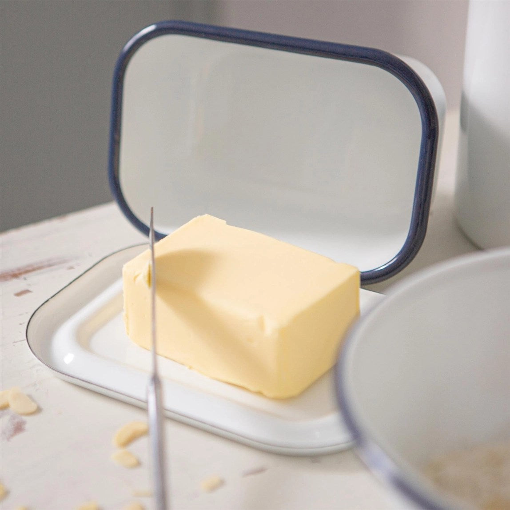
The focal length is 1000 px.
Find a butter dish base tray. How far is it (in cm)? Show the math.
Location: (187, 392)
Edges: (34, 313), (350, 444)
Size in the image = √((350 - 34)² + (444 - 313)²) = 342 px
Actual size ≈ 16.1 cm
Distance from the camera = focal length × actual size / size in the image = 1000 × 16.1 / 342 = 47.1 cm
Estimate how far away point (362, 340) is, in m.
0.35
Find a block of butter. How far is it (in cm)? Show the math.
Location: (243, 306)
Edges: (124, 280), (344, 329)
Size in the image = √((344 - 124)² + (329 - 280)²) = 225 px
Actual size ≈ 10.6 cm
Distance from the camera = focal length × actual size / size in the image = 1000 × 10.6 / 225 = 47.1 cm
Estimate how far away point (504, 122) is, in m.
0.52
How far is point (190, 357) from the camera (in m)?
0.48
